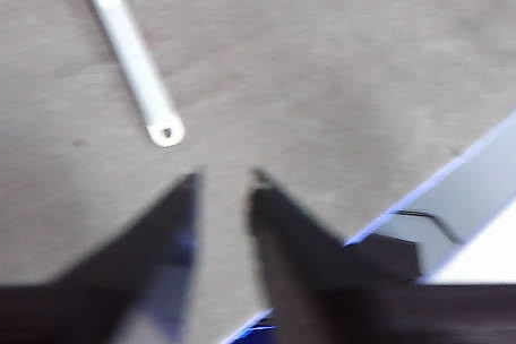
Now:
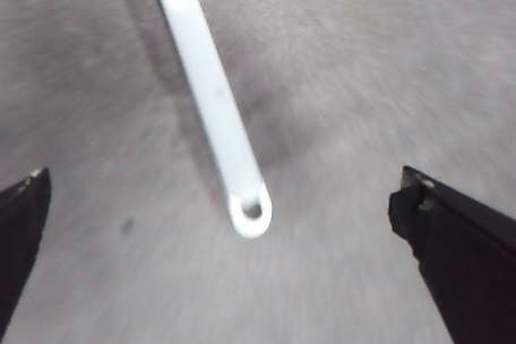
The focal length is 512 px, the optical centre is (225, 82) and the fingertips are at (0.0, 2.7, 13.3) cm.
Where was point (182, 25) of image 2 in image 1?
[112, 16]
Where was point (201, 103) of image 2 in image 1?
[128, 62]
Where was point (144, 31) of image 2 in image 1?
[81, 23]
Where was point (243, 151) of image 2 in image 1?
[160, 93]
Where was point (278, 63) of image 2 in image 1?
[177, 48]
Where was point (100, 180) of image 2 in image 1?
[56, 114]
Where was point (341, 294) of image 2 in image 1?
[229, 183]
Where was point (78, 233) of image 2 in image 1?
[44, 147]
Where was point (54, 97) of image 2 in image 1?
[20, 61]
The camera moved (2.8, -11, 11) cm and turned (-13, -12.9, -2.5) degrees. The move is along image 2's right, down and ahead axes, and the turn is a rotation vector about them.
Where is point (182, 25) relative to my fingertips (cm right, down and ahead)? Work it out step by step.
Match in image 1: (112, 16)
Lens distortion: small
Corrected for the turn = (112, 16) rotated by (13, 12.9, 2.5) degrees = (232, -108)
Disparity in y = -108 - 25 = -133 px
Pixels from centre = -108 - 82 = -190 px
Depth = (focal length · move down - pixels from centre · move ahead) / disparity = (512 · (-11) - (-190) · 11) / (-133) = (-5632 - (-2090)) / (-133) = -3542 / (-133) = 26.6 cm
Right of the camera = (x - centre x) · depth / focal length = (182 - 225) · 26.6 / 512 = -2.2 cm
Down from the camera = (y - centre y) · depth / focal length = (25 - 82) · 26.6 / 512 = -3.0 cm
Offset = (right, down, depth) - fingertips = (-2.2, -3.0, 26.6) - (0.0, 2.7, 13.3) = (-2.2, -5.7, 13.3) cm
Between the fingers? no
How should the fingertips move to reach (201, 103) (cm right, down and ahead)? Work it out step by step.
Match in image 1: (128, 62)
Lens distortion: small
Corrected for the turn = (128, 62) rotated by (13, 12.9, 2.5) degrees = (247, -58)
Disparity in y = -58 - 103 = -161 px
Pixels from centre = -58 - 82 = -140 px
Depth = (focal length · move down - pixels from centre · move ahead) / disparity = (512 · (-11) - (-140) · 11) / (-161) = (-5632 - (-1540)) / (-161) = -4092 / (-161) = 25.4 cm
Right of the camera = (x - centre x) · depth / focal length = (201 - 225) · 25.4 / 512 = -1.2 cm
Down from the camera = (y - centre y) · depth / focal length = (103 - 82) · 25.4 / 512 = 1.0 cm
Offset = (right, down, depth) - fingertips = (-1.2, 1.0, 25.4) - (0.0, 2.7, 13.3) = (-1.2, -1.7, 12.1) cm
Between the fingers? no
